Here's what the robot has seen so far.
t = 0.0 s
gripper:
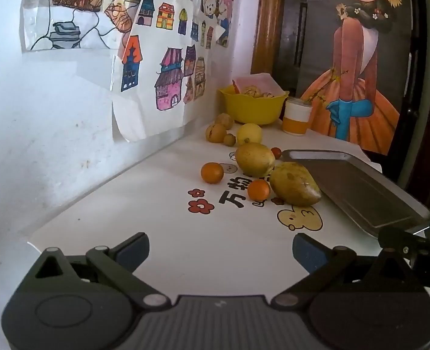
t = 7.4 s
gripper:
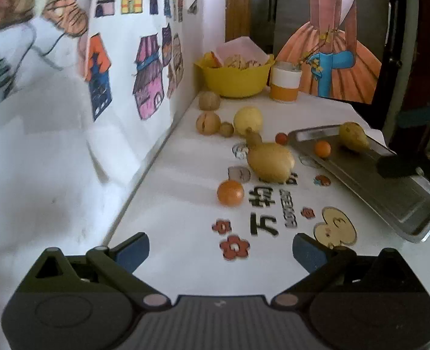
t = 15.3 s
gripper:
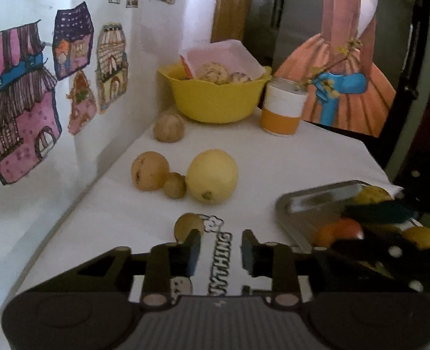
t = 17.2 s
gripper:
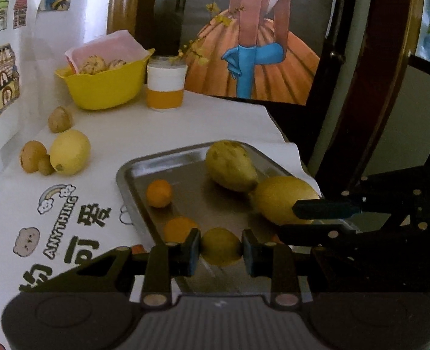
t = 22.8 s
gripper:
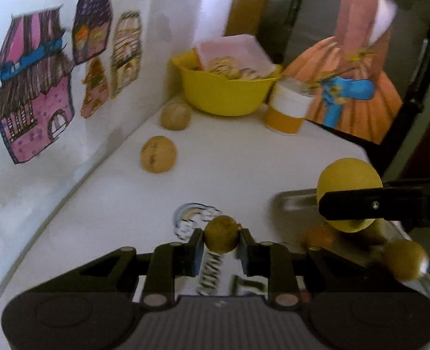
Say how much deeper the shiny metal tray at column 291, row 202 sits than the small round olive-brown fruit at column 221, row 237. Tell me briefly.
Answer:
Roughly 13 centimetres farther from the camera.
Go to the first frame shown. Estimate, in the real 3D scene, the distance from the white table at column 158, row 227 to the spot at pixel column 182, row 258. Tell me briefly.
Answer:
Straight line: 5 centimetres.
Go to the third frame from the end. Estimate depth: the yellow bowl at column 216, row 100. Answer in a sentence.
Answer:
It's roughly 36 centimetres from the lens.
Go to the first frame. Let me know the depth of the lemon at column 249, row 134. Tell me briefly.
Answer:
Maybe 44 centimetres.
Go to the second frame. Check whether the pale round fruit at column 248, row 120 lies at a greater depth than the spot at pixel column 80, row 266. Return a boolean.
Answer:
True
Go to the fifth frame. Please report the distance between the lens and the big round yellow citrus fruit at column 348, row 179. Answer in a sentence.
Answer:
Its depth is about 14 centimetres.
